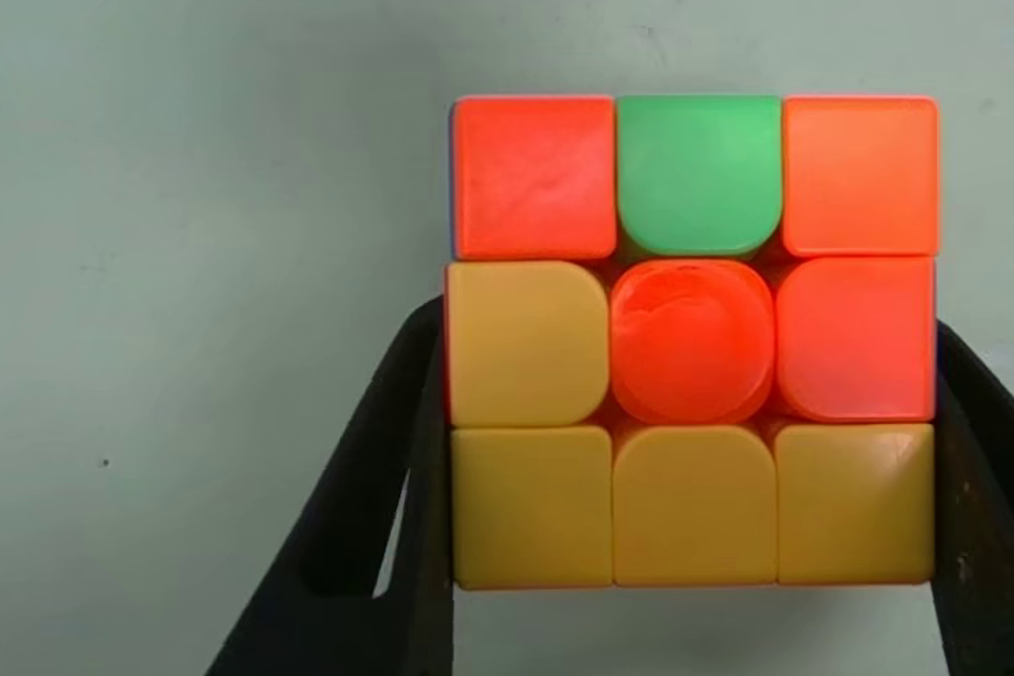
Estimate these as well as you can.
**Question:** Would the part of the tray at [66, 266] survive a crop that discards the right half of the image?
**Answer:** Yes.

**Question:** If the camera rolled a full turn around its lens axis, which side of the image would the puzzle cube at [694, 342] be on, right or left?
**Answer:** Right.

